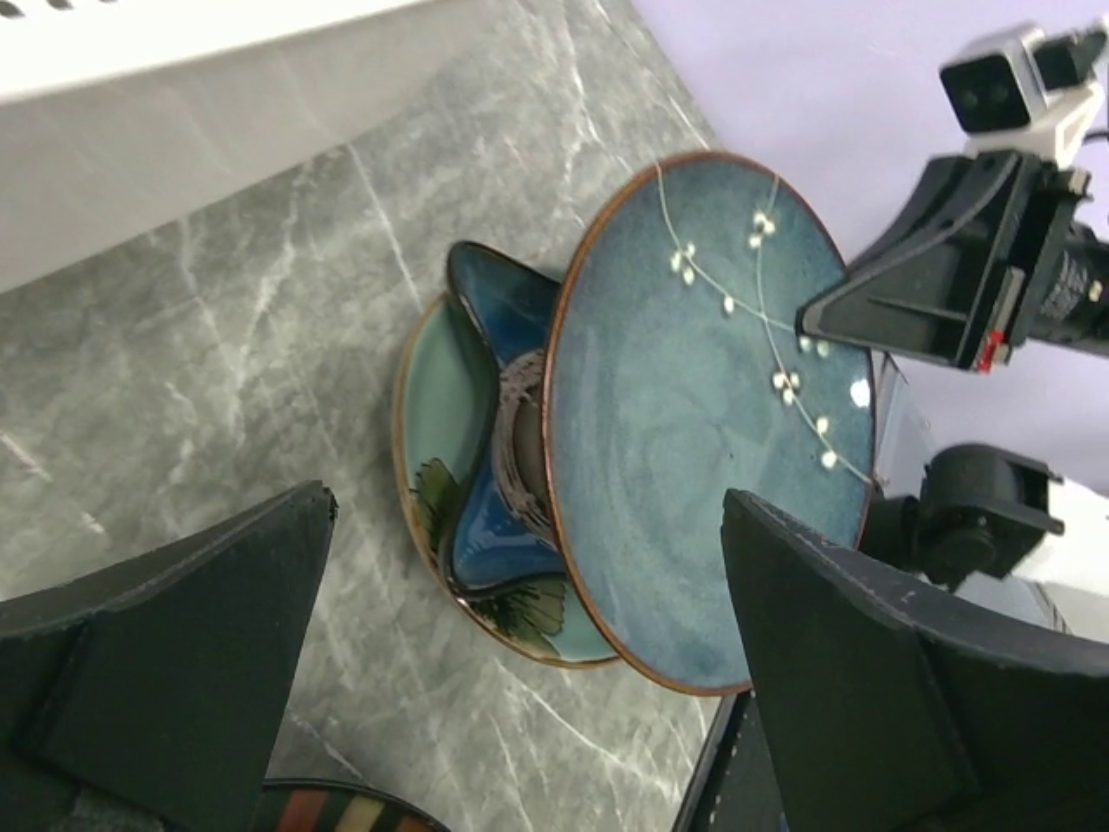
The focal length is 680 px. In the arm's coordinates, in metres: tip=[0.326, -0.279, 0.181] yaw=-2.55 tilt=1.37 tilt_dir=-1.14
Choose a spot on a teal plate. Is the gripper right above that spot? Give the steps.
Teal plate: at (687, 394)
Going straight down, the gripper lands at: (274, 601)
Offset right in the image ≈ 0.109 m
Offset up in the image ≈ 0.078 m
Image right, in the arm's axes = (cos(yaw), sin(yaw)) = (cos(-2.55), sin(-2.55)) = (-0.830, -0.558)
Image up, in the arm's axes = (-sin(yaw), cos(yaw)) = (0.558, -0.830)
Move = offset right × image right + offset up × image up = 0.109 × (-0.830, -0.558) + 0.078 × (0.558, -0.830) = (-0.047, -0.126) m
Goal = tip + move = (0.326, -0.279) + (-0.047, -0.126) = (0.279, -0.405) m
Distance to move = √((-0.047)² + (-0.126)²) = 0.134 m
Lined up (within 0.02 m)? 0.134 ≥ 0.02, so no
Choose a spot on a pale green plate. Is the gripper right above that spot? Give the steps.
Pale green plate: at (444, 397)
Going straight down, the gripper lands at: (274, 601)
Offset right in the image ≈ 0.041 m
Offset up in the image ≈ 0.084 m
Image right, in the arm's axes = (cos(yaw), sin(yaw)) = (cos(-2.55), sin(-2.55)) = (-0.830, -0.558)
Image up, in the arm's axes = (-sin(yaw), cos(yaw)) = (0.558, -0.830)
Move = offset right × image right + offset up × image up = 0.041 × (-0.830, -0.558) + 0.084 × (0.558, -0.830) = (0.013, -0.093) m
Goal = tip + move = (0.326, -0.279) + (0.013, -0.093) = (0.339, -0.372) m
Distance to move = √(0.013² + (-0.093)²) = 0.094 m
Lined up (within 0.02 m)? 0.094 ≥ 0.02, so no
